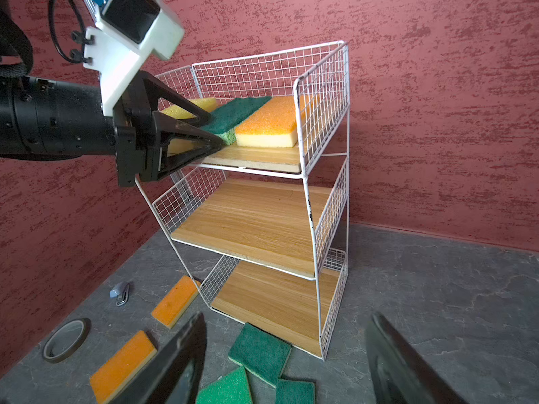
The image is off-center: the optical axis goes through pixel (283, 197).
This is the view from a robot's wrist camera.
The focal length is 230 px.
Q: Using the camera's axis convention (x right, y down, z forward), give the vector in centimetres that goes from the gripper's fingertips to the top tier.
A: (2.2, -14.7, 9.8)
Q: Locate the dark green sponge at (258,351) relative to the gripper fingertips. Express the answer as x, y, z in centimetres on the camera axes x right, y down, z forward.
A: (-4.8, 24.7, 37.1)
